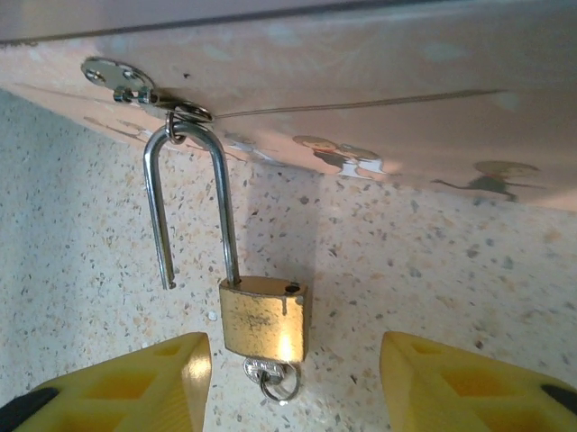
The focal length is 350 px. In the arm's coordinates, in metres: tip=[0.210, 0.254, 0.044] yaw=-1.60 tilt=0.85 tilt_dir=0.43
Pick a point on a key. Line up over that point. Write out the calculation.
Key: pixel (269, 369)
Going straight down, the gripper lands at: (338, 343)
Offset right in the image ≈ -0.028 m
Offset up in the image ≈ -0.010 m
Image right, in the arm's axes = (cos(yaw), sin(yaw)) = (cos(-1.60), sin(-1.60)) = (-0.029, -1.000)
Image up, in the arm's axes = (-sin(yaw), cos(yaw)) = (1.000, -0.029)
Move = offset right * image right + offset up * image up = -0.028 * (-0.029, -1.000) + (-0.010) * (1.000, -0.029) = (-0.009, 0.028) m
Goal = tip + move = (0.210, 0.254) + (-0.009, 0.028) = (0.201, 0.282) m
Length of the move = sqrt((-0.009)^2 + 0.028^2) = 0.029 m
Lined up already (within 0.02 m)? 0.029 >= 0.02, so no
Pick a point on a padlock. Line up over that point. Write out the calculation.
Padlock: pixel (264, 317)
Going straight down, the gripper lands at: (338, 343)
Offset right in the image ≈ -0.017 m
Offset up in the image ≈ 0.008 m
Image right, in the arm's axes = (cos(yaw), sin(yaw)) = (cos(-1.60), sin(-1.60)) = (-0.029, -1.000)
Image up, in the arm's axes = (-sin(yaw), cos(yaw)) = (1.000, -0.029)
Move = offset right * image right + offset up * image up = -0.017 * (-0.029, -1.000) + 0.008 * (1.000, -0.029) = (0.008, 0.017) m
Goal = tip + move = (0.210, 0.254) + (0.008, 0.017) = (0.218, 0.271) m
Length of the move = sqrt(0.008^2 + 0.017^2) = 0.019 m
Lined up already (within 0.02 m)? 0.019 < 0.02, so yes
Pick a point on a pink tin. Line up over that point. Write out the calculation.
Pink tin: pixel (361, 54)
Going straight down, the gripper lands at: (338, 343)
Offset right in the image ≈ 0.034 m
Offset up in the image ≈ 0.045 m
Image right, in the arm's axes = (cos(yaw), sin(yaw)) = (cos(-1.60), sin(-1.60)) = (-0.029, -1.000)
Image up, in the arm's axes = (-sin(yaw), cos(yaw)) = (1.000, -0.029)
Move = offset right * image right + offset up * image up = 0.034 * (-0.029, -1.000) + 0.045 * (1.000, -0.029) = (0.044, -0.035) m
Goal = tip + move = (0.210, 0.254) + (0.044, -0.035) = (0.254, 0.219) m
Length of the move = sqrt(0.044^2 + (-0.035)^2) = 0.056 m
Lined up already (within 0.02 m)? 0.056 >= 0.02, so no
